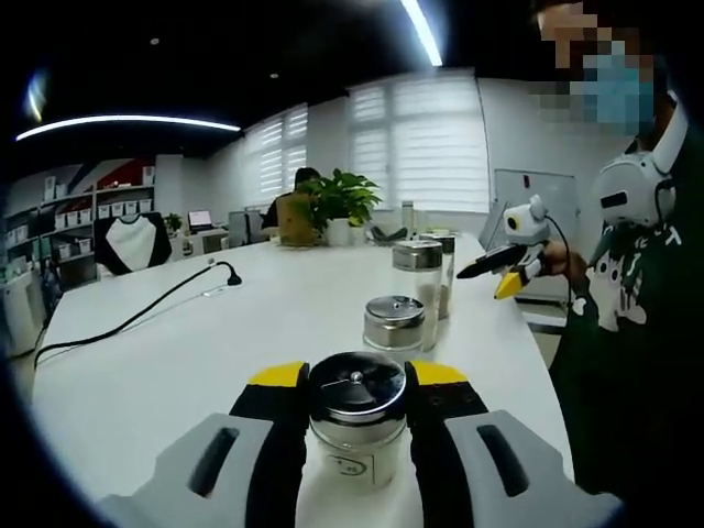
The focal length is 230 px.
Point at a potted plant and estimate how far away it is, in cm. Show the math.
Position in the image: (343, 200)
Edges: (312, 220), (373, 192)
Apparent span = √((373 - 312)² + (220 - 192)²) = 67 px
True span ≈ 30.6 cm
Depth = focal length · true span / apparent span = 230 · 30.6 / 67 = 105.0 cm
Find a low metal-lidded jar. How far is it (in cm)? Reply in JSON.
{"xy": [358, 417], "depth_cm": 7.1}
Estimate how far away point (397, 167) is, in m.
2.440
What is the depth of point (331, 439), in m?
0.079
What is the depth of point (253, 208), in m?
3.637
